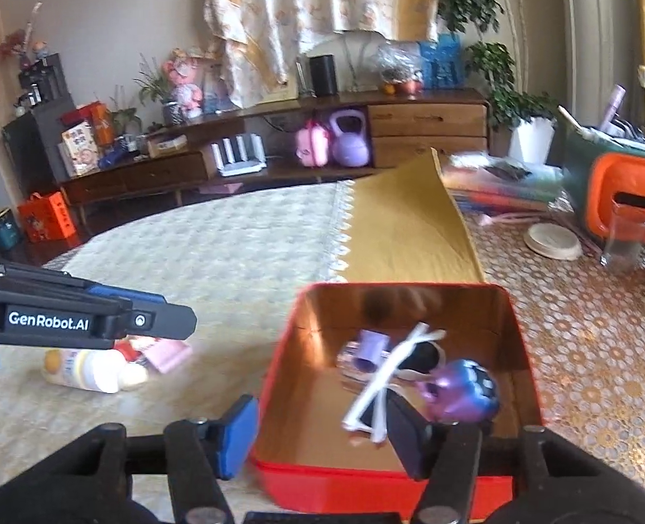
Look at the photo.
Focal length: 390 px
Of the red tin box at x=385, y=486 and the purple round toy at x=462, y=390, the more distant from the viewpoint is the purple round toy.
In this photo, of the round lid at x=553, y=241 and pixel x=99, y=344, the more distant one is the round lid at x=553, y=241.
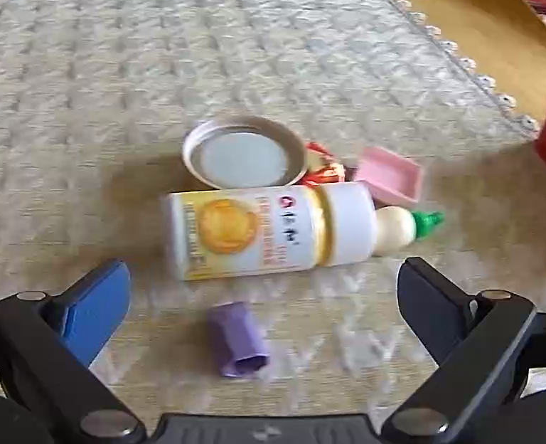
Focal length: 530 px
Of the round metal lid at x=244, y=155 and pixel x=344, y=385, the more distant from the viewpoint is the round metal lid at x=244, y=155.
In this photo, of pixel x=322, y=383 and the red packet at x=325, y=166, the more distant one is the red packet at x=325, y=166.
